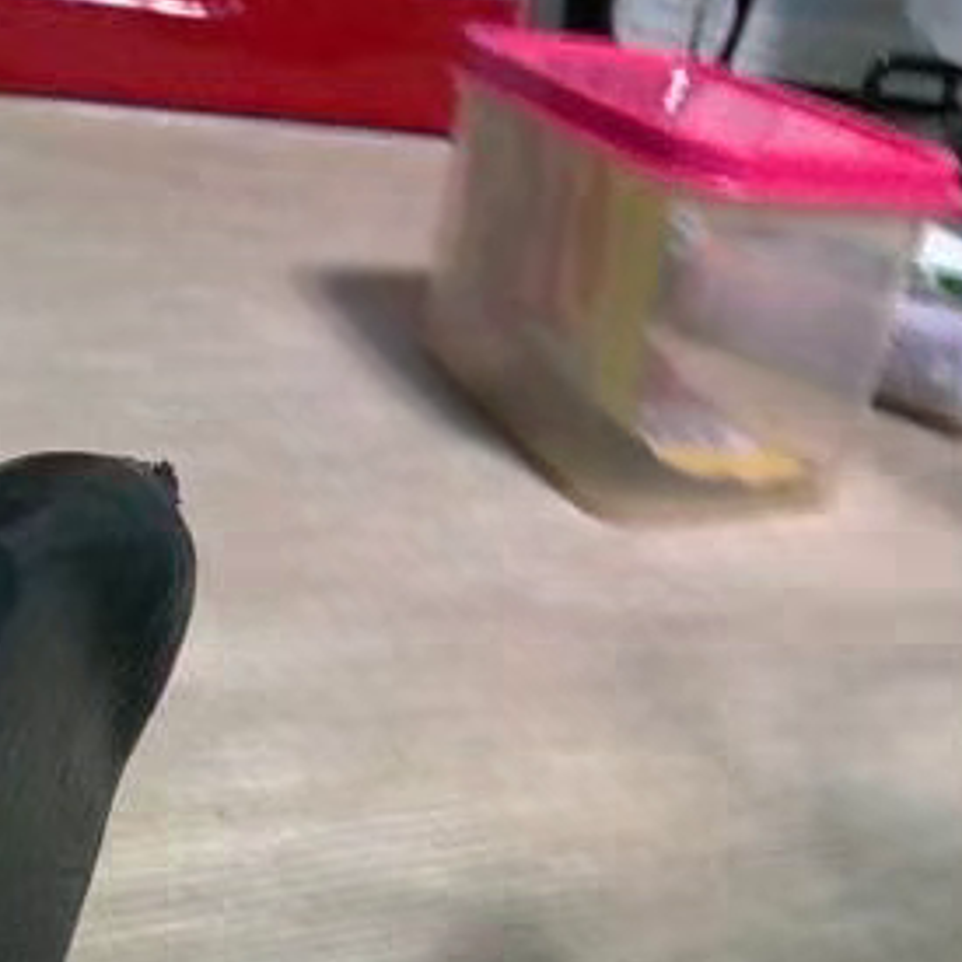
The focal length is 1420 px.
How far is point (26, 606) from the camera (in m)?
0.074
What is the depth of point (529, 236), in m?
0.254
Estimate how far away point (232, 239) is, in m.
0.341
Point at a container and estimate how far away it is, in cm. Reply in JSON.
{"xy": [680, 260], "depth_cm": 22.4}
